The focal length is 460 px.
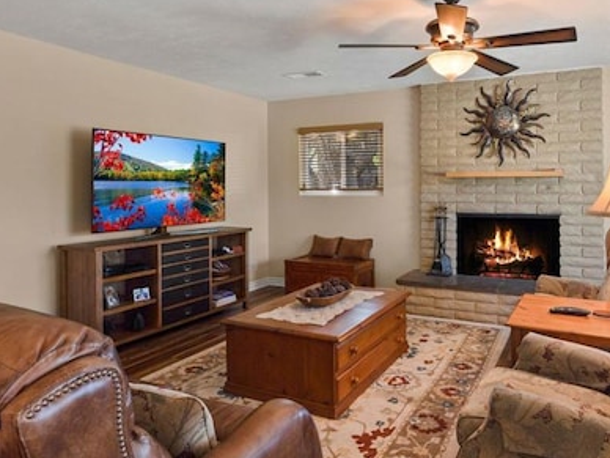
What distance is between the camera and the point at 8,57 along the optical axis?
3566mm

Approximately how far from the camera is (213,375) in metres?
3.33

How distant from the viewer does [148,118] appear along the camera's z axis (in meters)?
4.61

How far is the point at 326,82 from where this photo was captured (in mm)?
4868

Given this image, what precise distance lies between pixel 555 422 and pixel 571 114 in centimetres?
362

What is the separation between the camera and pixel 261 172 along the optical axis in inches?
240

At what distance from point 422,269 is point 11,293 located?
3707mm

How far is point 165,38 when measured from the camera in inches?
139

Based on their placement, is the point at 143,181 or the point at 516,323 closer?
the point at 516,323

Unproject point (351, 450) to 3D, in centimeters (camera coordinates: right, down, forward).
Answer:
(24, 108, 234)

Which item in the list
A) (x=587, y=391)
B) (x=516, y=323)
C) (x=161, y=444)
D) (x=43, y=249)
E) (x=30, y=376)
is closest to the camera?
(x=30, y=376)

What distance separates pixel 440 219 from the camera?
486 centimetres

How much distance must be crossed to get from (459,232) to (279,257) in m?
2.45

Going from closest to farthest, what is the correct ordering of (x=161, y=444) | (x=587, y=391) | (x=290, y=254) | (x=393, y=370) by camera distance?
(x=161, y=444), (x=587, y=391), (x=393, y=370), (x=290, y=254)

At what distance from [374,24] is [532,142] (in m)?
2.31

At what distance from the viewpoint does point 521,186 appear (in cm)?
443

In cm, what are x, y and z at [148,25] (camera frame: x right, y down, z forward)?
(-109, -144, 326)

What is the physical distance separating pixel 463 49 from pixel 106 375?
2424 millimetres

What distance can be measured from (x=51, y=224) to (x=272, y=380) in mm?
2337

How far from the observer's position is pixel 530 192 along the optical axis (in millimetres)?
4391

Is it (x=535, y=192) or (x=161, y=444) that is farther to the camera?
(x=535, y=192)

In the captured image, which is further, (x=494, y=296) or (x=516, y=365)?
(x=494, y=296)

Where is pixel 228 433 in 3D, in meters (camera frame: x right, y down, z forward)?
(-0.22, 0.62, 1.50)
